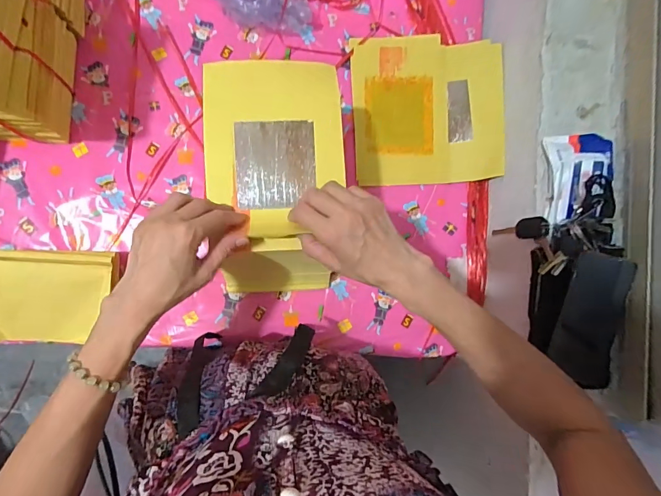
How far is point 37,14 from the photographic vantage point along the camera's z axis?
1.473 feet

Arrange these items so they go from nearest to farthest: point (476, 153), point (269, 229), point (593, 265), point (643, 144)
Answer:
1. point (269, 229)
2. point (643, 144)
3. point (593, 265)
4. point (476, 153)

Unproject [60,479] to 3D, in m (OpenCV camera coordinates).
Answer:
(-0.216, 0.185, 0.288)

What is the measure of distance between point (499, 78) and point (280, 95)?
41.7 cm

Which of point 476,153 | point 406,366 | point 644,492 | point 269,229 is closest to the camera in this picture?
point 644,492

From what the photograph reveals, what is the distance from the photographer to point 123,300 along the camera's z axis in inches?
12.92

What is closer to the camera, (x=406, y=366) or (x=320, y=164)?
(x=320, y=164)

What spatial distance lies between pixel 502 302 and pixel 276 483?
50.5 cm

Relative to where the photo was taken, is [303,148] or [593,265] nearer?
[303,148]

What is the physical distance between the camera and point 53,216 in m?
0.550

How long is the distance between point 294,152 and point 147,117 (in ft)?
1.001

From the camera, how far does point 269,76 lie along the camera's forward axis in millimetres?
442

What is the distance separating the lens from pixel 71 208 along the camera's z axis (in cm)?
55.6

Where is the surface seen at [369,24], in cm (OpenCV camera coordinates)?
(6.4, -38.8, 66.8)

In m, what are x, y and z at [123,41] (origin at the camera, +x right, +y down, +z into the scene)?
(-0.331, -0.330, 0.584)

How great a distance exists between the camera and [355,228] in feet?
1.199

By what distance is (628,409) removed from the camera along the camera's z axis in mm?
518

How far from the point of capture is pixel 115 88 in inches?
22.81

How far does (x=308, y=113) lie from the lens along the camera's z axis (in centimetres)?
44.5

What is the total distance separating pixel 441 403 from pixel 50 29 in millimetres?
951

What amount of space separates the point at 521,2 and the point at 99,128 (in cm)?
70.9

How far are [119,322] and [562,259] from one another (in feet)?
1.747
